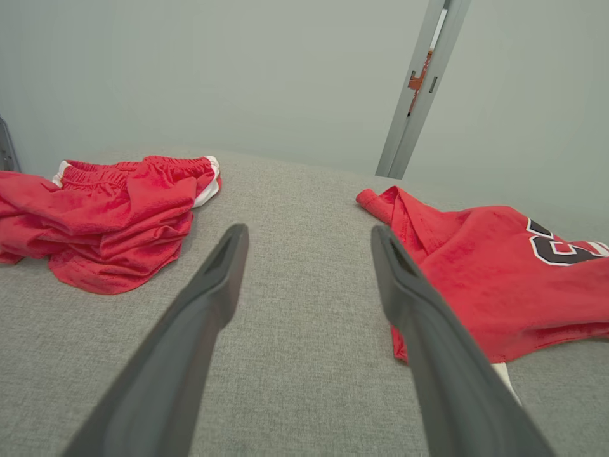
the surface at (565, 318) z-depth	230 millimetres
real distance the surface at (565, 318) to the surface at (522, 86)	666 millimetres
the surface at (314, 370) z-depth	204 millimetres
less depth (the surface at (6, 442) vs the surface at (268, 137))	the surface at (6, 442)
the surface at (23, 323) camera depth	195 millimetres
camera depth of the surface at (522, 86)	682 millimetres
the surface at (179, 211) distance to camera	252 millimetres
